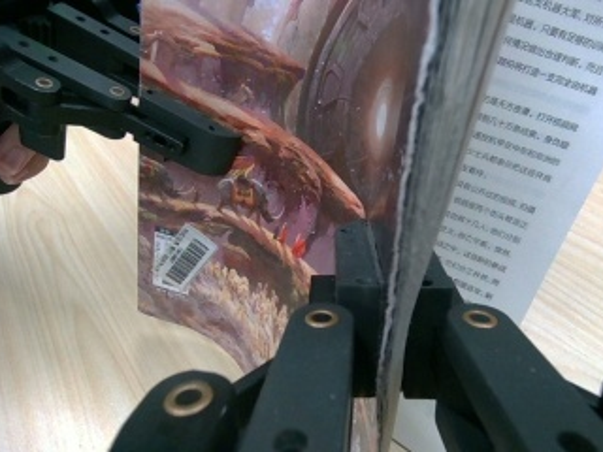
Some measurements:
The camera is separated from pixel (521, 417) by 4.8 centimeters.
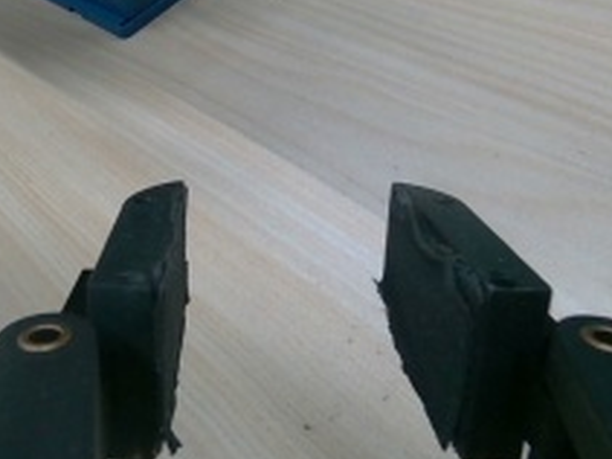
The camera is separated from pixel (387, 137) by 23.0 centimeters.
